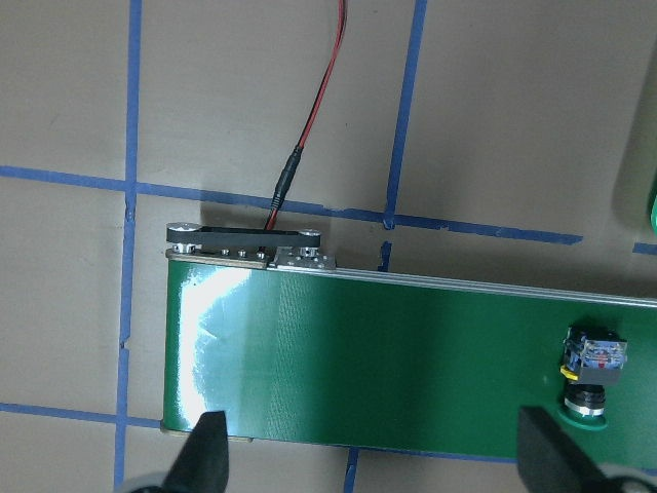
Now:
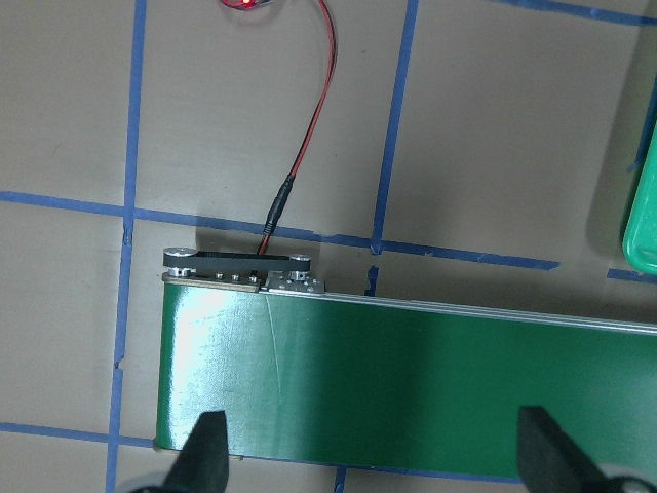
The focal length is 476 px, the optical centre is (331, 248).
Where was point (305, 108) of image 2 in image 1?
[313, 74]
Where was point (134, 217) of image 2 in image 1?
[136, 191]
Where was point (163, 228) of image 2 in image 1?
[167, 203]
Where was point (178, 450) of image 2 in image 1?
[183, 435]
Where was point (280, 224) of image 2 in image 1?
[289, 198]
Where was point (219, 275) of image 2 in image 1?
[225, 251]
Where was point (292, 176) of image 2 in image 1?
[300, 146]
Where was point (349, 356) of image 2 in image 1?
[362, 335]
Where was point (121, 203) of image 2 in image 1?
[122, 177]
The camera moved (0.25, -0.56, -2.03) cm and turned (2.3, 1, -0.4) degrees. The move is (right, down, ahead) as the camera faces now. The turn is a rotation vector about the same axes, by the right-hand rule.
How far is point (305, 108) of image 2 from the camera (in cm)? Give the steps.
Match in image 1: (313, 74)
Lens distortion: small
Corrected for the turn = (313, 74) rotated by (-2.3, -1, 0.4) degrees = (306, 95)
Parallax in y = 95 - 108 = -13 px
Pixels from centre = 95 - 248 = -153 px
Depth = (focal length * move down - pixels from centre * move ahead) / parallax = (476 * (-0.56) - (-153) * (-2.03)) / (-13) = (-266.56 - 310.59) / (-13) = -577.15 / (-13) = 44.4 cm
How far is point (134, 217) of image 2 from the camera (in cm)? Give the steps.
Match in image 1: (136, 191)
Lens distortion: small
Corrected for the turn = (136, 191) rotated by (-2.3, -1, 0.4) degrees = (127, 209)
Parallax in y = 209 - 217 = -8 px, too small to triangulate
Depth by eye ≈ 45.5 cm
